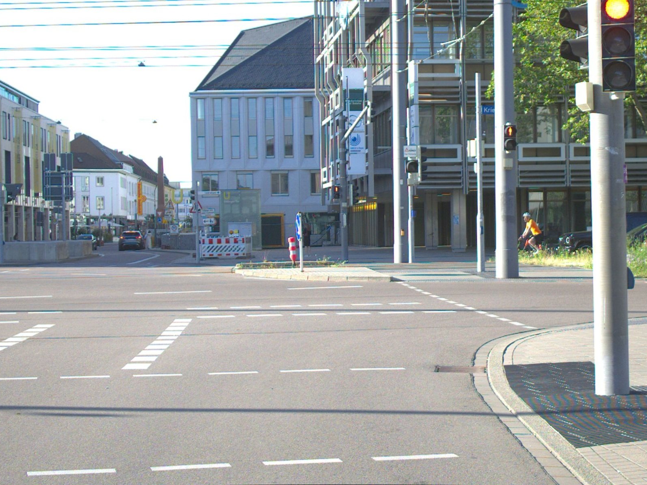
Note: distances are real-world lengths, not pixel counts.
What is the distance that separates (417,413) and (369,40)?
59737mm

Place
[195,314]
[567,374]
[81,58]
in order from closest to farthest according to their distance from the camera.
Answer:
1. [567,374]
2. [195,314]
3. [81,58]

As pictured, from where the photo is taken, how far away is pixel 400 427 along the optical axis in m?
10.0

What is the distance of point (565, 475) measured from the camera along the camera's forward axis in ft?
26.9

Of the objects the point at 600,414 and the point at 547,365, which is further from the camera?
the point at 547,365

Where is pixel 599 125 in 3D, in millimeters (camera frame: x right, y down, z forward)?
(12458, -5274, 62554)

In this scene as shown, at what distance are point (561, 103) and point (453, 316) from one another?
40.6 meters

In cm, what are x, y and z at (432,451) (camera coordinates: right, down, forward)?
(70, 133, 889)

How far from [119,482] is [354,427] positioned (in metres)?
2.41

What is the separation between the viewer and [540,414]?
10600 mm

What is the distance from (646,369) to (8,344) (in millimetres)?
7592

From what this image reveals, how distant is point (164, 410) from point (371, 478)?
308cm

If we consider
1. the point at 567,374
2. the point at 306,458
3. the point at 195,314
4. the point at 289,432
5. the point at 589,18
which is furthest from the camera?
the point at 589,18

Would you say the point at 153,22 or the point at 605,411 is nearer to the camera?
the point at 605,411

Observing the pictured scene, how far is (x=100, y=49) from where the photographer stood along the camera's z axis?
110 ft

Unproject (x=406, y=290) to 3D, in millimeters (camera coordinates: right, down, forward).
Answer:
(1557, 900, 26074)

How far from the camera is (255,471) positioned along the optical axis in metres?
8.31

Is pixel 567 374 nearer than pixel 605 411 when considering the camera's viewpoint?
No

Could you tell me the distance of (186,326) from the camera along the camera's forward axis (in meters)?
19.0

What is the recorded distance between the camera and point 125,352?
15422mm

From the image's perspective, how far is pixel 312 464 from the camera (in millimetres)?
8447

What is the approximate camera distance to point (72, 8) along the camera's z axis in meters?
33.9

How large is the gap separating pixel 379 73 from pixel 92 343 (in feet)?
169
